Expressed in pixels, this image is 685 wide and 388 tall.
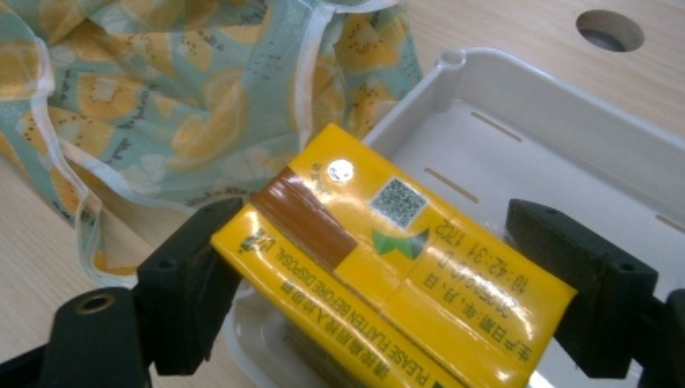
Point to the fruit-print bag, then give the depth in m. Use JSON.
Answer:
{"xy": [173, 97], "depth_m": 0.224}

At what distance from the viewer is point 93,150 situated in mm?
180

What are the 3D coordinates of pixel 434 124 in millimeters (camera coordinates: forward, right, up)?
(225, 58, 44)

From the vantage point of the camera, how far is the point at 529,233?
0.088m

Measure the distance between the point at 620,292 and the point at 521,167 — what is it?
16.3cm

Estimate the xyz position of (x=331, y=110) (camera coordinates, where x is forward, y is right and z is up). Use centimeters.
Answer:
(17.6, -0.5, 4.2)

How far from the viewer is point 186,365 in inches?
2.66

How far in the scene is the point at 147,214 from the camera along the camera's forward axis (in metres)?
0.198

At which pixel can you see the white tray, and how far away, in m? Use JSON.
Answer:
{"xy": [558, 127], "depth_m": 0.209}

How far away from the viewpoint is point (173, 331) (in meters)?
0.065

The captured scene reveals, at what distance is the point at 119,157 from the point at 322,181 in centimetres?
15.7

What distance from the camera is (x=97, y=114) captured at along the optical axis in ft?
0.754

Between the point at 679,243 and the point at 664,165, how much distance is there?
0.044m

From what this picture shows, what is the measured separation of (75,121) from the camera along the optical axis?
187 mm

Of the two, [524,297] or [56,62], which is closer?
[524,297]

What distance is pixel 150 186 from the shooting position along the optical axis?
16.2 centimetres

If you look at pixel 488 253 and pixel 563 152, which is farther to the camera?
pixel 563 152

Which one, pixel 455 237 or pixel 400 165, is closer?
pixel 455 237

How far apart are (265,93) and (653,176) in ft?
0.691
